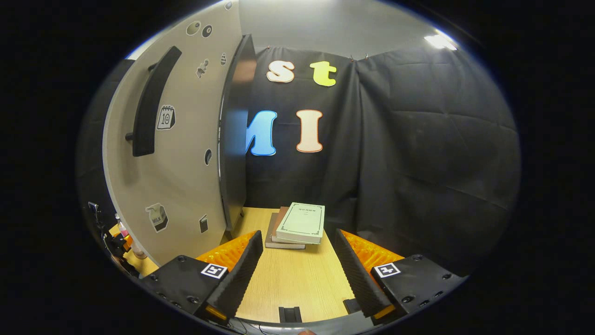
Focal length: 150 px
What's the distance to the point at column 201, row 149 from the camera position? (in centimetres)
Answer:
27.3 cm.
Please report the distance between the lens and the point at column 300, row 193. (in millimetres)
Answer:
882 mm.
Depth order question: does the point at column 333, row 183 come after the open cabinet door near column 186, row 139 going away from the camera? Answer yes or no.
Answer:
Yes.
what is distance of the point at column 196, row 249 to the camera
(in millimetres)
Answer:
218 mm.
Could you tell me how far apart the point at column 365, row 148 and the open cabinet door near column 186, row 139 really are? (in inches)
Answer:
30.4 in.
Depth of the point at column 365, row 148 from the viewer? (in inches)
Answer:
28.6 in.
